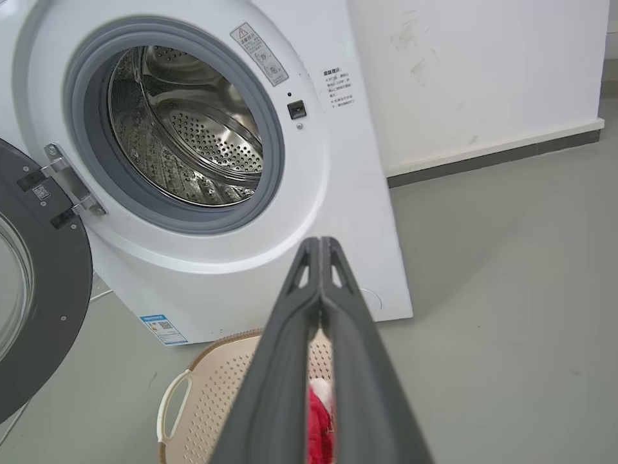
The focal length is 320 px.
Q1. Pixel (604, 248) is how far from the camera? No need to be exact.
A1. around 0.67 m

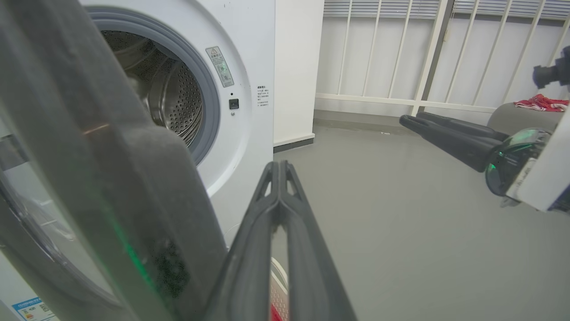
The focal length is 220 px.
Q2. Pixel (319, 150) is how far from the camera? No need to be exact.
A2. around 1.36 m

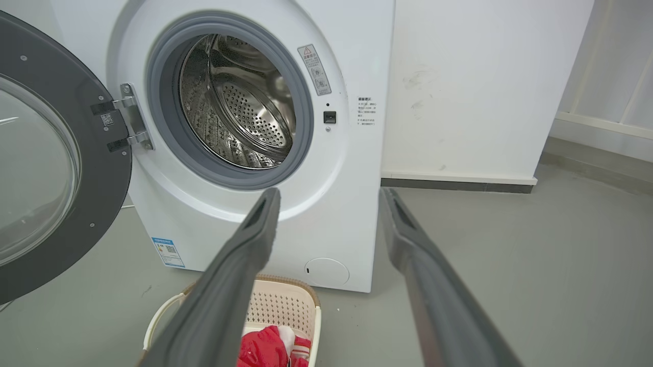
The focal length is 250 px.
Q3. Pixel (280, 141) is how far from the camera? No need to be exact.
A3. around 0.91 m

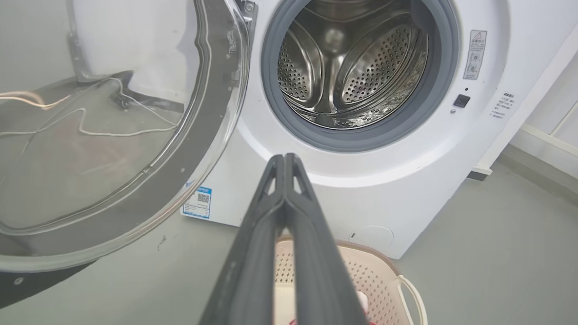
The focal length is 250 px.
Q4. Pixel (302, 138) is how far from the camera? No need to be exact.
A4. around 0.53 m

